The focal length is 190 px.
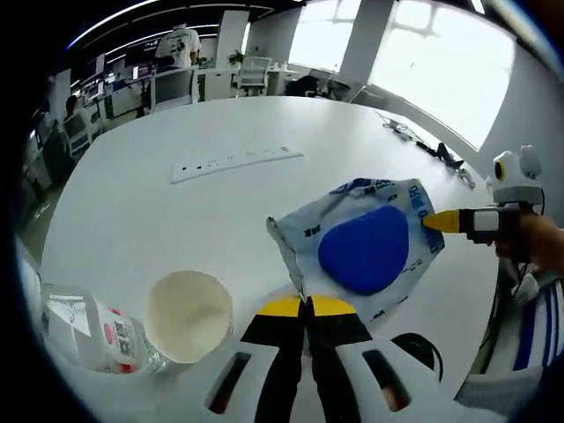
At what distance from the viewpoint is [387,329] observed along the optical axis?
0.608 ft

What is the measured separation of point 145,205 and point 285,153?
0.311m

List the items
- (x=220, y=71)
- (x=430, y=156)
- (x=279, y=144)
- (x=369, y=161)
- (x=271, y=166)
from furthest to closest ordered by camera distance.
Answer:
1. (x=220, y=71)
2. (x=430, y=156)
3. (x=369, y=161)
4. (x=279, y=144)
5. (x=271, y=166)

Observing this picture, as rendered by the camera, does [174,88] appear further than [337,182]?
Yes

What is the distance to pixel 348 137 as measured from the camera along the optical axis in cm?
56.2

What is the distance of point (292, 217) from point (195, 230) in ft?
0.538

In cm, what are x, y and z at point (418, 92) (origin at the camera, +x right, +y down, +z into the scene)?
(140.5, -150.4, 151.4)

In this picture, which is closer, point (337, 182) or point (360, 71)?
point (337, 182)

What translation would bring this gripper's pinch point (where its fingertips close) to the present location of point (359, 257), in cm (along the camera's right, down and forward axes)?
(5.3, -1.6, 3.0)

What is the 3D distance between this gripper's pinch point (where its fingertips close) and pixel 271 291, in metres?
0.088

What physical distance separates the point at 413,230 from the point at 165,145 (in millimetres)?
542

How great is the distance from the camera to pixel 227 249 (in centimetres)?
22.3

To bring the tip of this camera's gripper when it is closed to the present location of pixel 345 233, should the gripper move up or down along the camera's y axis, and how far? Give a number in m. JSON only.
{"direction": "up", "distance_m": 0.037}

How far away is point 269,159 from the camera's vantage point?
37.5 cm

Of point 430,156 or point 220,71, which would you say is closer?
point 430,156

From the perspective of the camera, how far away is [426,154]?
707 millimetres

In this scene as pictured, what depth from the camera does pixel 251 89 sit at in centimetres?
244.2

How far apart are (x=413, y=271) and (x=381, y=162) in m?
0.396

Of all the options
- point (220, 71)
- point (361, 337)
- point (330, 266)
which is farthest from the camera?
point (220, 71)

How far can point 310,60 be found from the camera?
259.8 cm

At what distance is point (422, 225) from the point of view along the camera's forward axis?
185mm

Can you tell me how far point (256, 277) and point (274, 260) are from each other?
3.2cm

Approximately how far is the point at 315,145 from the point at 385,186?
1.047ft

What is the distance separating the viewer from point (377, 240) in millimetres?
163

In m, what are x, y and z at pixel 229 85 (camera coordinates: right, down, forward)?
(-1.084, -2.015, 2.172)

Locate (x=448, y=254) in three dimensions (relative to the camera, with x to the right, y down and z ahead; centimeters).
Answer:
(30.6, 7.5, 29.2)

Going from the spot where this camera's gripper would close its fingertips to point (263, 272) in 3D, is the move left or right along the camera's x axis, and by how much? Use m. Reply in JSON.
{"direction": "left", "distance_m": 0.042}
